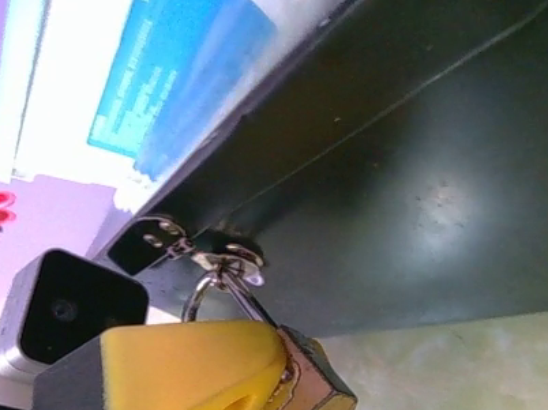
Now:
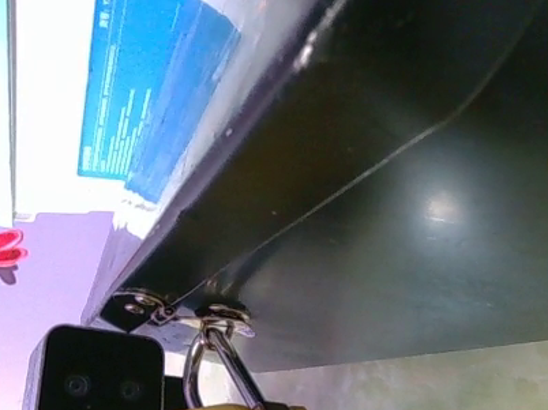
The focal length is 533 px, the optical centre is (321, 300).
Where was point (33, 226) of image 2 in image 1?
[29, 188]
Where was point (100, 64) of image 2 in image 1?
[132, 36]
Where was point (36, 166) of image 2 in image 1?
[46, 126]
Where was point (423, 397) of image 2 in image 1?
[404, 406]
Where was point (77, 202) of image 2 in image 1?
[79, 170]
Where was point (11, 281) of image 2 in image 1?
out of view
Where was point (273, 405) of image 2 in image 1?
moved
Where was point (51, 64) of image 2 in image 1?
[83, 26]
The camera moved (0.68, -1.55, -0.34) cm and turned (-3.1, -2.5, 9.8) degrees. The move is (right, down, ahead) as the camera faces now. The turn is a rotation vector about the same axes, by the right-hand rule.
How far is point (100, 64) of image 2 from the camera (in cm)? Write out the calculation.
In image 1: (132, 36)
Lens distortion: small
Corrected for the turn = (132, 36) rotated by (3.1, 2.5, -9.8) degrees = (108, 39)
Parallax in y = 39 - 64 = -25 px
Pixels from centre = 39 - 300 = -261 px
Depth = (focal length * move down - pixels from centre * move ahead) / parallax = (533 * (-1.55) - (-261) * (-0.34)) / (-25) = (-826.15 - 88.74) / (-25) = -914.89 / (-25) = 36.6 cm
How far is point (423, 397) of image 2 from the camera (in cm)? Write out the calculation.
In image 1: (404, 406)
Lens distortion: small
Corrected for the turn = (404, 406) rotated by (3.1, 2.5, -9.8) degrees = (442, 360)
Parallax in y = 360 - 397 = -37 px
Pixels from centre = 360 - 300 = 60 px
Depth = (focal length * move down - pixels from centre * move ahead) / parallax = (533 * (-1.55) - 60 * (-0.34)) / (-37) = (-826.15 - (-20.4)) / (-37) = -805.75 / (-37) = 21.8 cm
